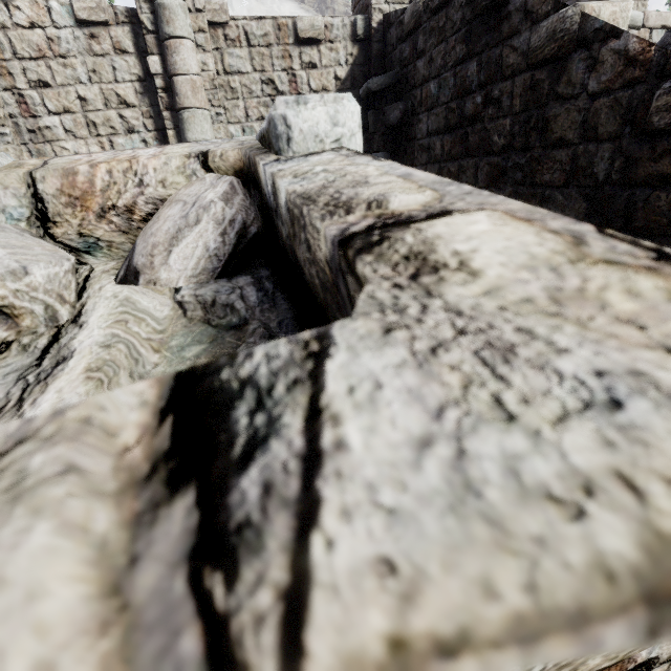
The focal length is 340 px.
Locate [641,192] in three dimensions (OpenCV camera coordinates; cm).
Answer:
(322, -151, 354)

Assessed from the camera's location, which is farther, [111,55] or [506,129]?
[111,55]

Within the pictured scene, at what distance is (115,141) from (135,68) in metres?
1.55

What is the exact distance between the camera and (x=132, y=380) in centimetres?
48

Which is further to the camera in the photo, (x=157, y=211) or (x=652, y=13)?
(x=652, y=13)

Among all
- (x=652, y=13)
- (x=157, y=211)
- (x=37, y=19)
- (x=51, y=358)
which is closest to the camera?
(x=51, y=358)

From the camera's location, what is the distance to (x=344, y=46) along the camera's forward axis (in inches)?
317

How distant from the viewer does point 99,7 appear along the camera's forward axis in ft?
21.9

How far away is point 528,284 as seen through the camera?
0.22 meters

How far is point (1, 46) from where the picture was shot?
21.5 feet

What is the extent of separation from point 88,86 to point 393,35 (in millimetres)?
6686

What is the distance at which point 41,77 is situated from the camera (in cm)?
686

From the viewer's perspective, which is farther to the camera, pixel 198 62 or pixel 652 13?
pixel 198 62

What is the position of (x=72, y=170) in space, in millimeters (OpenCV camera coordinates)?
(-662, -416, 846)

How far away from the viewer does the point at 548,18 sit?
407 centimetres

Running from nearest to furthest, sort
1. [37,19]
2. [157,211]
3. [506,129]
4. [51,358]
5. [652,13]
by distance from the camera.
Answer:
[51,358] → [157,211] → [506,129] → [652,13] → [37,19]

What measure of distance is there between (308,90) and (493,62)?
189 inches

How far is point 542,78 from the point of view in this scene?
4316mm

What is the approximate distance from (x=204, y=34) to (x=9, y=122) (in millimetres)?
4433

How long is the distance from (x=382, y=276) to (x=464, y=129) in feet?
22.8

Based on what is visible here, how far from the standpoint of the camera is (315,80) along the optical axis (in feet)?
26.8

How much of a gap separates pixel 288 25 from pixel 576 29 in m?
6.47

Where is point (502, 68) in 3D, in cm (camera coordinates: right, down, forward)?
(242, -386, 485)
